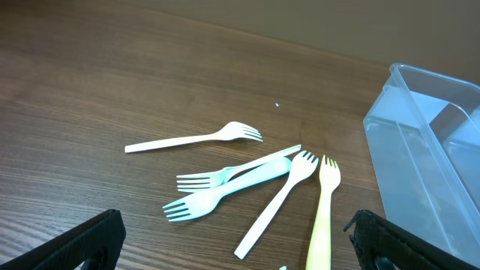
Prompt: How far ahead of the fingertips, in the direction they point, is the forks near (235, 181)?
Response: 0.142m.

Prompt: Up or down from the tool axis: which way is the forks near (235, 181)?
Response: Down.

